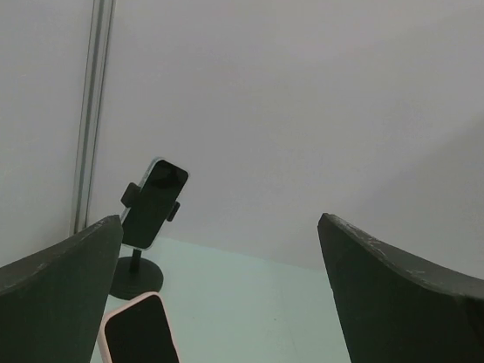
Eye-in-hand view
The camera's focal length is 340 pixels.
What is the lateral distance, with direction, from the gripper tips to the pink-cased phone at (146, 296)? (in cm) left by 7.7
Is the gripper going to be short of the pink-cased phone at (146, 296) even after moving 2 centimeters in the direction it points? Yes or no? Yes.
